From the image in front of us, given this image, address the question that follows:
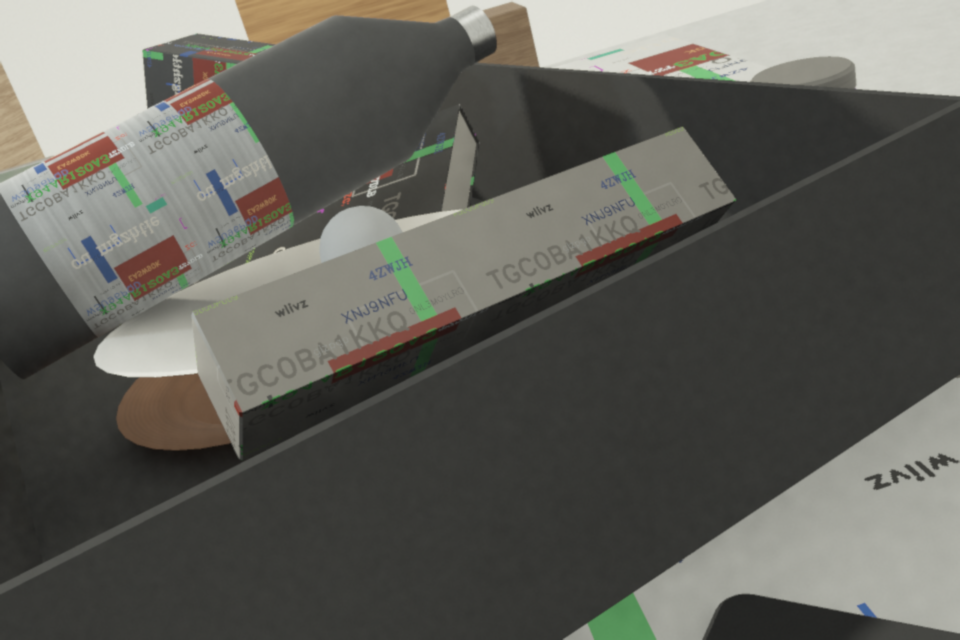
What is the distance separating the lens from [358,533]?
0.28 metres

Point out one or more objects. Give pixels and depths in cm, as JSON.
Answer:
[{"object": "box", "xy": [442, 288], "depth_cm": 31.9}]

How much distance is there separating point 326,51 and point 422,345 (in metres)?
0.23

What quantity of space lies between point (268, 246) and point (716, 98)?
0.957 feet

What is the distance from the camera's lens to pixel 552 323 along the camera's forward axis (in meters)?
0.30

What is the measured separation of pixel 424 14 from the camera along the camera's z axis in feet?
7.14

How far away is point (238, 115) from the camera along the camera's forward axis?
46.9 cm

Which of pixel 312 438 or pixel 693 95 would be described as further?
pixel 693 95

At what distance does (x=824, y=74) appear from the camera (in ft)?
1.77

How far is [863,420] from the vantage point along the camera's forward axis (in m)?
0.39

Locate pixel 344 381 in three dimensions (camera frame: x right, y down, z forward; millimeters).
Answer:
(-44, 20, 309)

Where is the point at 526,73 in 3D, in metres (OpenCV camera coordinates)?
(0.032, -0.168, 0.649)

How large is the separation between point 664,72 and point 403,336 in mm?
815

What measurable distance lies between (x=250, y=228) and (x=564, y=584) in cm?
25.3

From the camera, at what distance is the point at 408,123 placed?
0.51m

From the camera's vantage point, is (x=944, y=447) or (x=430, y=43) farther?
(x=430, y=43)

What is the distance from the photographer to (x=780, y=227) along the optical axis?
13.35 inches

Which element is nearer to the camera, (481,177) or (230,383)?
(230,383)
